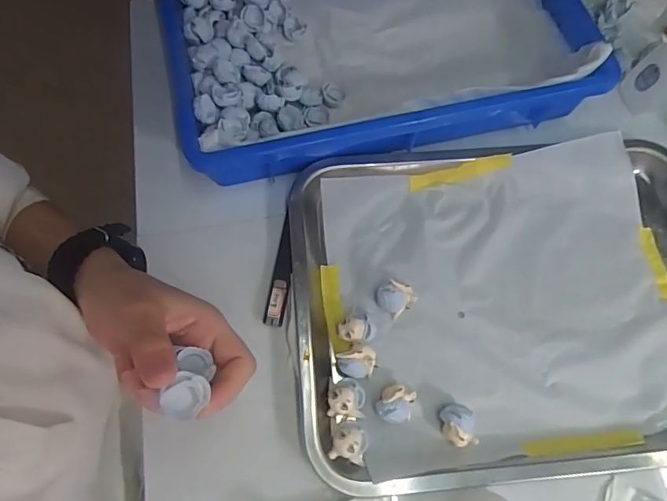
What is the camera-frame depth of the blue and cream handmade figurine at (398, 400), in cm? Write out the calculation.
Opposite edges: (402, 384), (389, 422)
Real size parallel to the image plane ≈ 2.9 cm
Size in pixels = √((402 − 389)² + (422 − 384)²) = 40 px
Focal length ≈ 460 px
Distance = focal length × real size / size in pixels = 460 × 2.9 / 40 = 33.4 cm
